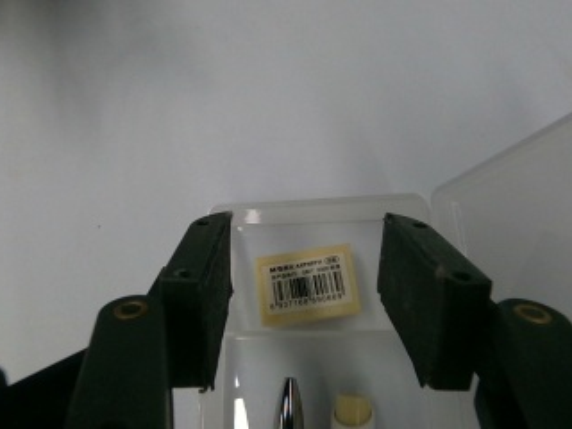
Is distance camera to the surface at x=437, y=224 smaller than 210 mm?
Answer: Yes
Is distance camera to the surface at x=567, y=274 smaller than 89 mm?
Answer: No
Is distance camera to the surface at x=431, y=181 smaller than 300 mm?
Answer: Yes
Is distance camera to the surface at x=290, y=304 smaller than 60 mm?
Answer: No
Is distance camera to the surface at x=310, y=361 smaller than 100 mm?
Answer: No
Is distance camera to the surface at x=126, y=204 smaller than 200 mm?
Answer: Yes
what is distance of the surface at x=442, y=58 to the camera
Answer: 166 mm
